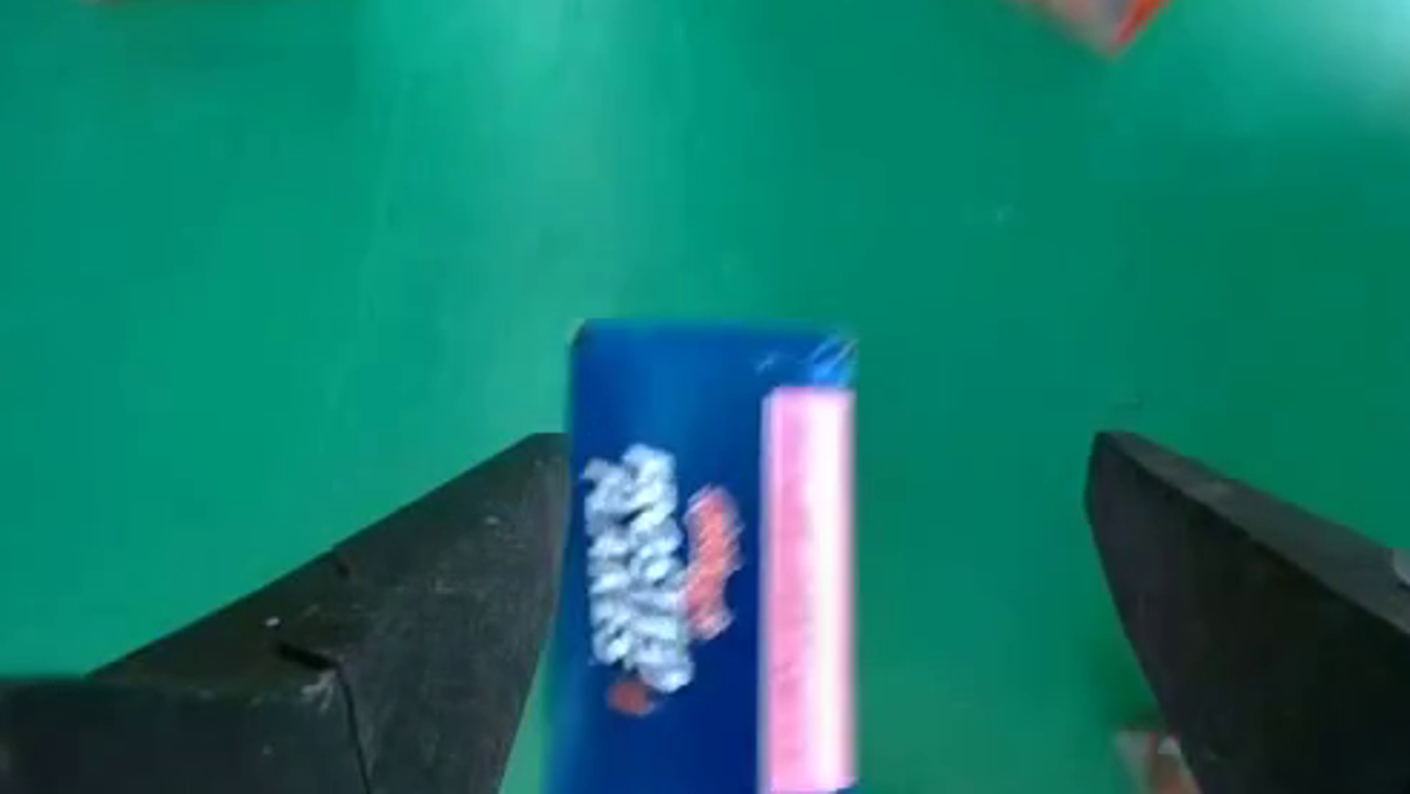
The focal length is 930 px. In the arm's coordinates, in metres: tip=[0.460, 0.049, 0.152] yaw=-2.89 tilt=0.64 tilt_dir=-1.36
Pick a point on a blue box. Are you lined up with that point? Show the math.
Blue box: pixel (715, 571)
Spot straight below the gripper: (831, 500)
Offset right in the picture ≈ -0.016 m
Offset up in the picture ≈ -0.010 m
Picture right, in the arm's axes = (cos(yaw), sin(yaw)) = (cos(-2.89), sin(-2.89)) = (-0.969, -0.249)
Picture up, in the arm's axes = (-sin(yaw), cos(yaw)) = (0.249, -0.969)
Move = offset right * picture right + offset up * picture up = -0.016 * (-0.969, -0.249) + (-0.010) * (0.249, -0.969) = (0.013, 0.014) m
New position = tip + move = (0.460, 0.049) + (0.013, 0.014) = (0.473, 0.063) m
Length of the move = sqrt(0.013^2 + 0.014^2) = 0.019 m
Lined up (within 0.02 m)? 0.019 < 0.02, so yes
